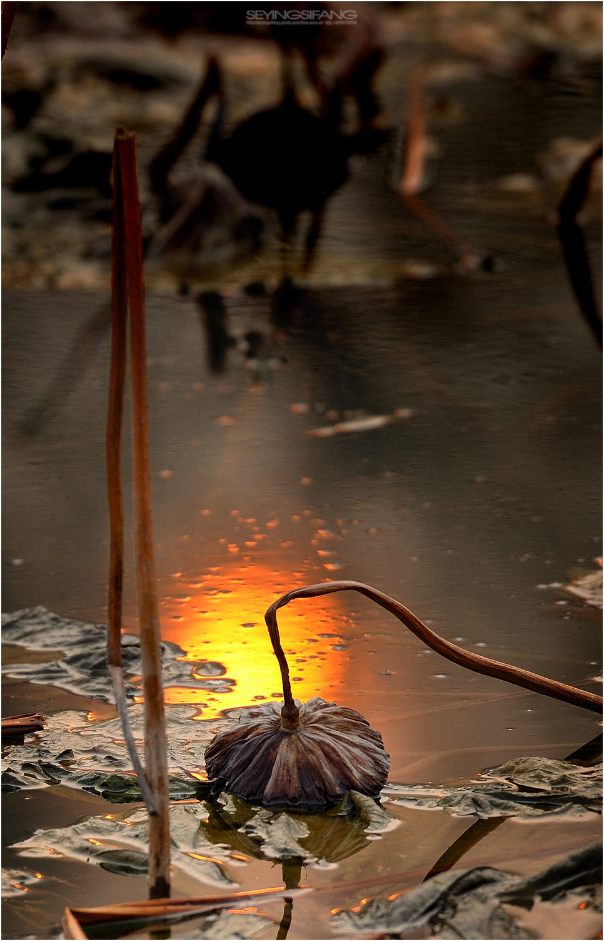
Taking 500 mm as the threshold, is the curved lotus stem at column 431, row 640 beyond it from the camera? Write 1 for yes and 0 for no.
1
How far is the thin vertical stalk at column 145, row 535 from where the picture was taken (mm)? Answer in a sentence.
Seen from the camera, the thin vertical stalk at column 145, row 535 lies at a depth of 733 mm.
Camera distance of point column 413, row 782 (mm)? Answer in a sentence.
Looking through the camera, point column 413, row 782 is about 897 mm away.
Depth reading at point column 309, row 755 (mm)? Answer in a sentence.
The distance from the camera to point column 309, row 755 comes out to 872 mm.
Quick check: how far is the thin vertical stalk at column 145, row 535 from the curved lotus stem at column 431, row 640 (mm)? Answer in a sentence.
Measured point to point, the thin vertical stalk at column 145, row 535 and the curved lotus stem at column 431, row 640 are 220 mm apart.
how far point column 533, row 755 from point column 413, row 782
In mm, please. Answer in a sentence.
Going straight from point column 533, row 755 to point column 413, row 782 covers 82 mm.
